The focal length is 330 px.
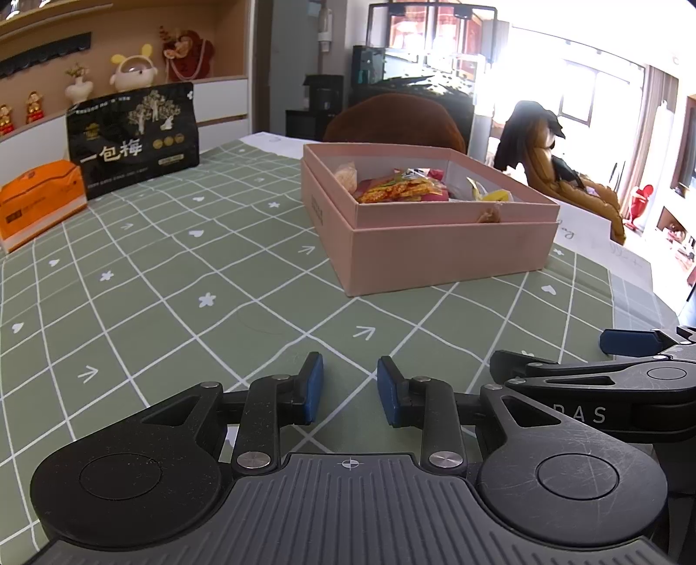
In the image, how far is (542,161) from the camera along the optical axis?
5.179 feet

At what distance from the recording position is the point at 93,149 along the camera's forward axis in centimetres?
36.1

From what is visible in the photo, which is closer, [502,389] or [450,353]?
[502,389]

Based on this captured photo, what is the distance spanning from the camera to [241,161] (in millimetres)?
507

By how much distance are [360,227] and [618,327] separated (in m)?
0.24

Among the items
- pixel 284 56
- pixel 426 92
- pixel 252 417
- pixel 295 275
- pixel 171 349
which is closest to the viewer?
pixel 252 417

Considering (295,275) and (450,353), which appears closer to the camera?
(450,353)

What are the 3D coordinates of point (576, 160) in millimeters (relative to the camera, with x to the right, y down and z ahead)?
(3039, -1695, 3308)

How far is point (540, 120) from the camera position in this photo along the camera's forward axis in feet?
4.87

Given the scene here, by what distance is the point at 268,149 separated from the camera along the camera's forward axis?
0.58 meters

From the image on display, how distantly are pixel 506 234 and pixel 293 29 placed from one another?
3002mm

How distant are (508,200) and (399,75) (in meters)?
2.30

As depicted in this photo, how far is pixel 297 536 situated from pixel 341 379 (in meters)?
0.12

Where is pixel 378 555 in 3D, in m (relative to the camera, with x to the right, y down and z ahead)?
(0.005, 0.041, 0.037)

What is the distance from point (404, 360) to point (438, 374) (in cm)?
2.1

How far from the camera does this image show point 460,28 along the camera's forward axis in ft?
8.82

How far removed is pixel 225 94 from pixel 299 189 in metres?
1.16

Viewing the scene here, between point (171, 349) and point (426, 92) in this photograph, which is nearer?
point (171, 349)

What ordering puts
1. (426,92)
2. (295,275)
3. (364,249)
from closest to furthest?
(364,249), (295,275), (426,92)

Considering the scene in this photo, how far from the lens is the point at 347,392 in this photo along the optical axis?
15.8 cm

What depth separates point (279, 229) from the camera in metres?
0.30

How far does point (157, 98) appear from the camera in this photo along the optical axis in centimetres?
40.6

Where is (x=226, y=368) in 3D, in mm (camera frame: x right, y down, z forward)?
(-66, 44, 164)
